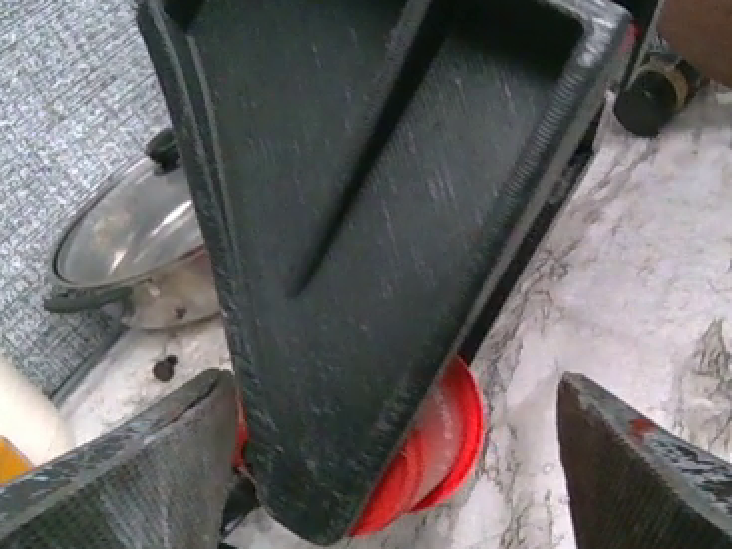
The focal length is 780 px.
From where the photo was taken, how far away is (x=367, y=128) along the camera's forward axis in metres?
0.104

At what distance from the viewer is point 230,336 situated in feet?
0.376

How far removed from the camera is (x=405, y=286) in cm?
10.5

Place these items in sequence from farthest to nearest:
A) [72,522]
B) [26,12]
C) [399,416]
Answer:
[26,12]
[399,416]
[72,522]

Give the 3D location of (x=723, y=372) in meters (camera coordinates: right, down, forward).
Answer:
(0.173, 0.047, 0.367)

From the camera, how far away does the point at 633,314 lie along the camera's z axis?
1.395 ft

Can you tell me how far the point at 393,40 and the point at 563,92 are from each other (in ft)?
0.074

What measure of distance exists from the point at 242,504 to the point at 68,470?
1.135 ft

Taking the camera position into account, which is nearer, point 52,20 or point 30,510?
point 30,510

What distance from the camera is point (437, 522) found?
14.73 inches

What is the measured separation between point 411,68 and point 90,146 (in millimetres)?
712

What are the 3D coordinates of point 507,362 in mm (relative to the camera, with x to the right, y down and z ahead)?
(81, 50, 440)

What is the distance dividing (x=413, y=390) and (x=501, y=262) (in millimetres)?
21

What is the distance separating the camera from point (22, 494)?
8.8 cm

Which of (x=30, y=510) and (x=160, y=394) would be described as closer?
(x=30, y=510)

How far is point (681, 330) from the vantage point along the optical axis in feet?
1.312

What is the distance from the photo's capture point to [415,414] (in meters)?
0.107

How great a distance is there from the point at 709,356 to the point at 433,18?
332mm

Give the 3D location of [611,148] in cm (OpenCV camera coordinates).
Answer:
(18.1, -9.2, 56.9)

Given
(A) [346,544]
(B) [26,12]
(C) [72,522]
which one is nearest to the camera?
(C) [72,522]

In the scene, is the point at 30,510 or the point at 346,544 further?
the point at 346,544

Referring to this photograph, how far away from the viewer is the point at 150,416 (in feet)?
0.387

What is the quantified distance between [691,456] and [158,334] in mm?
595
